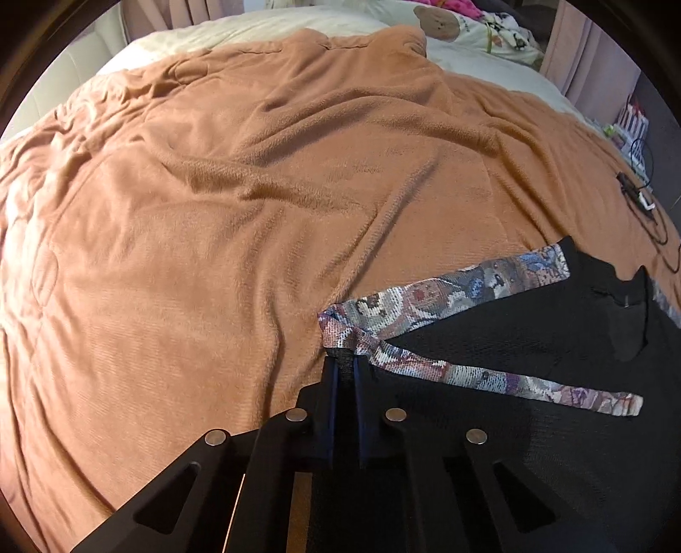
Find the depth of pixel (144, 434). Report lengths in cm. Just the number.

9.3

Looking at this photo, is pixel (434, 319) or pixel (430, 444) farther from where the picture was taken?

pixel (434, 319)

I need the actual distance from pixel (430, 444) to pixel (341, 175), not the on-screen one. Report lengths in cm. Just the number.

14.7

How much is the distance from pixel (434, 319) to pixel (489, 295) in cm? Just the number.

3.5

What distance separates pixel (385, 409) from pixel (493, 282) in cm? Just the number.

9.2

